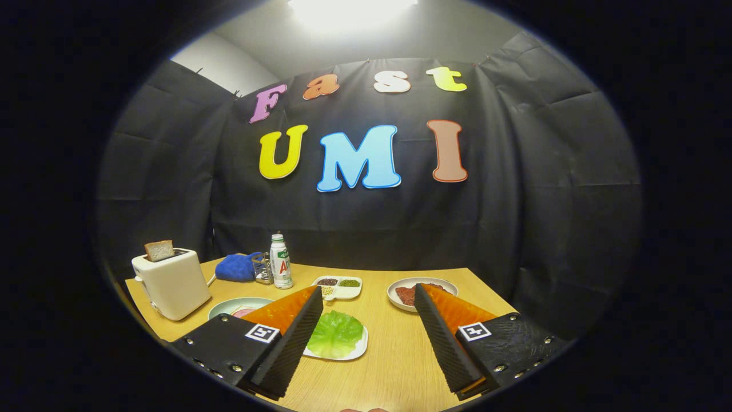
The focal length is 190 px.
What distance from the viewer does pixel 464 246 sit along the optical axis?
1.915 feet

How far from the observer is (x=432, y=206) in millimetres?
602

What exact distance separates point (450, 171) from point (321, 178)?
0.461 m

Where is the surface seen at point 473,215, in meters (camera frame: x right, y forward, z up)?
(0.341, 0.560, -0.008)

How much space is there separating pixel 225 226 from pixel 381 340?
98.3 cm

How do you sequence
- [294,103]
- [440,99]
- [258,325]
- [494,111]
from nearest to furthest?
1. [258,325]
2. [494,111]
3. [440,99]
4. [294,103]

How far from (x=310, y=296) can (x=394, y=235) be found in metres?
0.530

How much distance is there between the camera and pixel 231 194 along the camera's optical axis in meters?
0.771

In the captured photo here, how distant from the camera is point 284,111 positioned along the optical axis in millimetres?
713

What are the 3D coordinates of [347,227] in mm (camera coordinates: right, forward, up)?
(-85, 655, -57)

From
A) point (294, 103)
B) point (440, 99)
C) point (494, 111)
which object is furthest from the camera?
point (294, 103)

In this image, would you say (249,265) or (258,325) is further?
(249,265)

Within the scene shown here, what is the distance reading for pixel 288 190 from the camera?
708mm

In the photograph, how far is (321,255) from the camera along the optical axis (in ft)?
2.221

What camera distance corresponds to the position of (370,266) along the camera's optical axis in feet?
2.119

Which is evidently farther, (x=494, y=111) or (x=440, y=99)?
(x=440, y=99)

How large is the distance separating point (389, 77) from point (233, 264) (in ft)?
3.172

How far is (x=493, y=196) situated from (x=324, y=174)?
0.603 metres

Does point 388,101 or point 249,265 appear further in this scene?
point 388,101

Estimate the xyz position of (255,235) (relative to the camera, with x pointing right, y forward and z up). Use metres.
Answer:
(-0.531, 0.739, -0.117)

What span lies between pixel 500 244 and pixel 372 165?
553mm

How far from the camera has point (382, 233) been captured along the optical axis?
63.6 cm

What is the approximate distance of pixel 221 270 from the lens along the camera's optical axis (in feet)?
1.419
